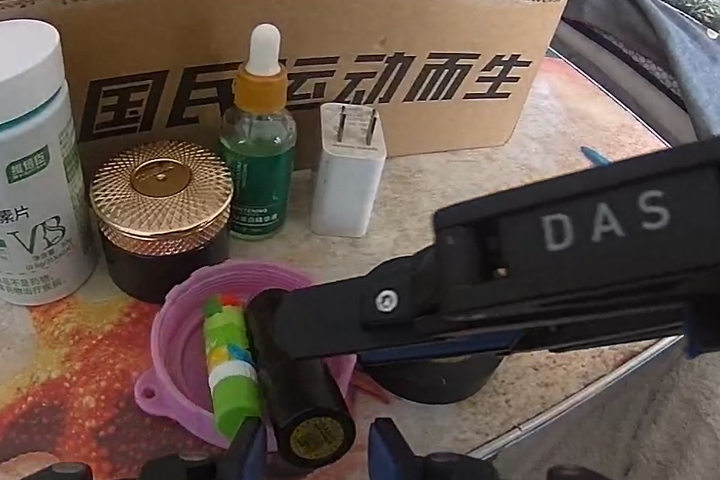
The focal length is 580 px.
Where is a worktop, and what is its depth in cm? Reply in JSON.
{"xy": [5, 388], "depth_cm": 20.1}
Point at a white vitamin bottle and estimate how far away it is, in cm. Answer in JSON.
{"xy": [12, 172], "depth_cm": 17.4}
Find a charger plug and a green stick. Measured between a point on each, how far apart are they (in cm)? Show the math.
Charger plug: pixel (348, 172), depth: about 24.6 cm
Green stick: pixel (228, 372), depth: about 17.0 cm
Offset across the image: about 8.7 cm
Depth offset = 24.6 - 17.0 = 7.6 cm
Total distance = sqrt(offset across the image^2 + depth offset^2) = sqrt(8.7^2 + 7.6^2) = 11.6 cm
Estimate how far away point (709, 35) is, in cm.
42.9
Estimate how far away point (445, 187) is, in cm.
31.3
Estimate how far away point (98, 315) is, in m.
0.23
